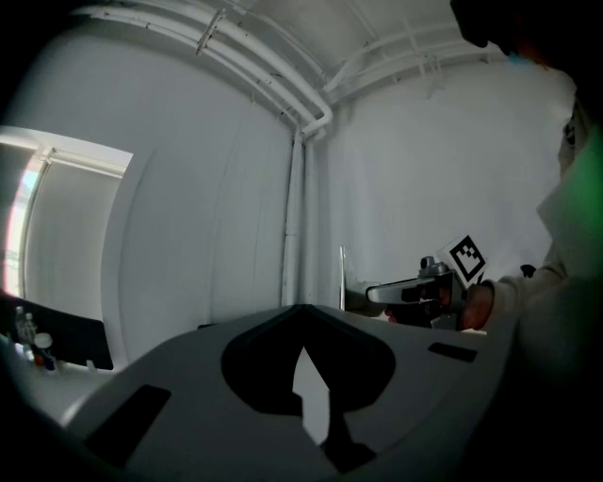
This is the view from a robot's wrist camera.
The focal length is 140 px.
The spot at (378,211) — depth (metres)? 1.10 metres.
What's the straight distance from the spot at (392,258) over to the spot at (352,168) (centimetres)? 94 centimetres.
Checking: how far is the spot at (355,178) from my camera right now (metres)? 1.28 metres.
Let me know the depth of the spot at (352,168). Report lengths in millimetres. 1315 millimetres.
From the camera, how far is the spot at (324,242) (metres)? 1.38 metres.
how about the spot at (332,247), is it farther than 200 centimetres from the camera No.
